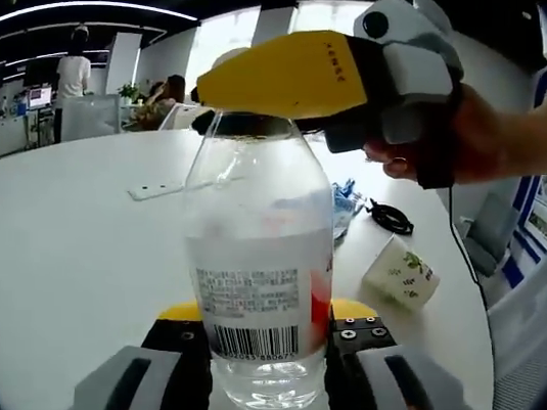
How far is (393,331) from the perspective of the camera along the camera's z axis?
0.570 feet

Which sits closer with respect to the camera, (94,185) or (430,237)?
(94,185)

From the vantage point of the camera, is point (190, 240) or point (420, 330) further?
point (420, 330)

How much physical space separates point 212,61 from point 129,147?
3804mm

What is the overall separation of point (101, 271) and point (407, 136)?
0.264m

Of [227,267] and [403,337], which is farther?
[403,337]

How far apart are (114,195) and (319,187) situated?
1.152 feet

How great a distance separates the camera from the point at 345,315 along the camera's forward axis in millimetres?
85

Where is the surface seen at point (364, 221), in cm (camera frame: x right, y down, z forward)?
(18.6, 3.3, 41.3)

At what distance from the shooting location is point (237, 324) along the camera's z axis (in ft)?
0.222

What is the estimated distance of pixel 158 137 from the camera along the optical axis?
0.697 metres

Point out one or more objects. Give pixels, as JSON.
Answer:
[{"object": "clear water bottle", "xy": [261, 300]}, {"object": "white worktop", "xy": [58, 228]}]

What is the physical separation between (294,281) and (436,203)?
100.1 cm

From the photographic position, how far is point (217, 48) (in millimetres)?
3154

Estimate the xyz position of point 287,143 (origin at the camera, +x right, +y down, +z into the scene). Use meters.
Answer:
(0.005, -0.021, 0.071)

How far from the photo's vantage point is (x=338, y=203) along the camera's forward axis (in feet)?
1.293

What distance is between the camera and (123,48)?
323.7 cm

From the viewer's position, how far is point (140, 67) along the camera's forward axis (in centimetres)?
429.9
